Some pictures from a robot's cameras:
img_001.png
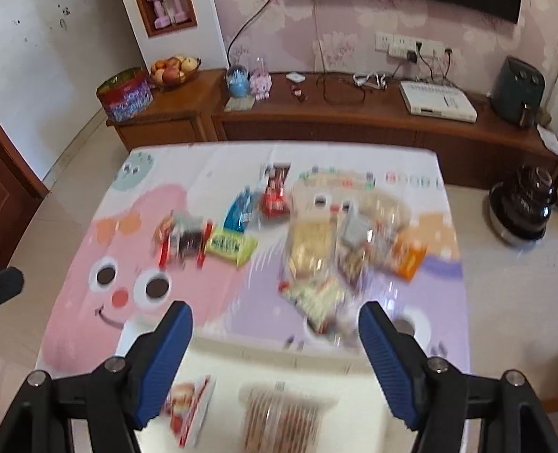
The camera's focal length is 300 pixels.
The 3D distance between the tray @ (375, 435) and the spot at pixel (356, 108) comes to 45 inches.
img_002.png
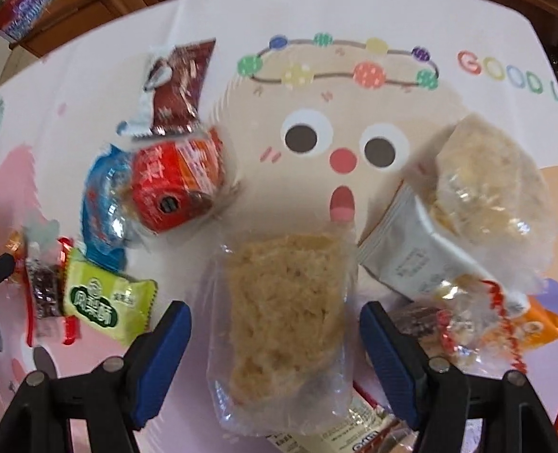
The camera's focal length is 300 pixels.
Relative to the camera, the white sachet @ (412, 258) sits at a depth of 5 inches.
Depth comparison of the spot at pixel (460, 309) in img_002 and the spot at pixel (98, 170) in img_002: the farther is the spot at pixel (98, 170) in img_002.
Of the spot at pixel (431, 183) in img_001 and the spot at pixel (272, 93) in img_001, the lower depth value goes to the spot at pixel (431, 183) in img_001.
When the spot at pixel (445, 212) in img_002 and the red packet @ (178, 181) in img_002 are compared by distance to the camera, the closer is the spot at pixel (445, 212) in img_002.
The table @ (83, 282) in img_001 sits 17 inches from the camera.
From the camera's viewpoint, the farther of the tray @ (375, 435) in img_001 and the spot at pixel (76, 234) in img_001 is the spot at pixel (76, 234) in img_001.
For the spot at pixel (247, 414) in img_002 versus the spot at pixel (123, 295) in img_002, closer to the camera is the spot at pixel (247, 414) in img_002.
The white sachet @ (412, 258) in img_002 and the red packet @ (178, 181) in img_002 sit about 4 inches from each other.
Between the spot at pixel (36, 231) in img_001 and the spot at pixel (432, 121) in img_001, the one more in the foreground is the spot at pixel (432, 121) in img_001.
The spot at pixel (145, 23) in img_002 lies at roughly 7 inches from the camera.
